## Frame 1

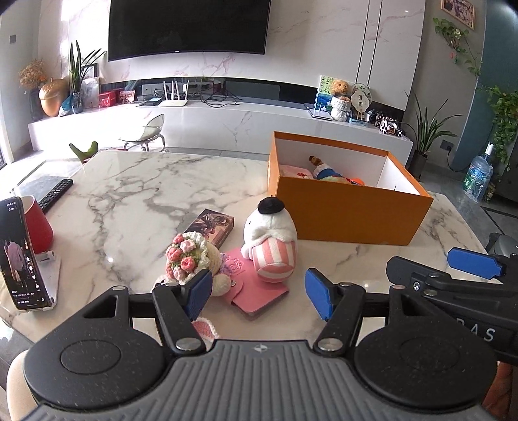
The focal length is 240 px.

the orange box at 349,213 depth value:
37.8 centimetres
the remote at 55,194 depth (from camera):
41.9 centimetres
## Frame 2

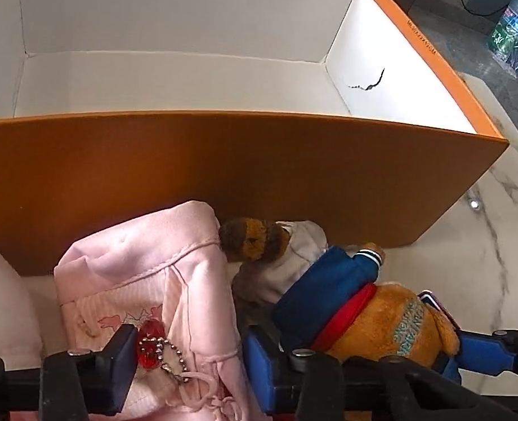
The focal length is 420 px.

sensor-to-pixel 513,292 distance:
32.5 centimetres
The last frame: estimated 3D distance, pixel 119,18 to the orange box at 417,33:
23.3 centimetres
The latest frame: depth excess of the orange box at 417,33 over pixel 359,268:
8.8 centimetres
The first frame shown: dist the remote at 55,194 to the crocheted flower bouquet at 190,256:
45.7 centimetres
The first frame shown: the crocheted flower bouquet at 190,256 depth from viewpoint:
25.0 centimetres
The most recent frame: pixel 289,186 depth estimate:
20.0 centimetres
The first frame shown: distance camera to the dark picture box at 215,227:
38.1 centimetres
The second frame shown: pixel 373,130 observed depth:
18.2 centimetres
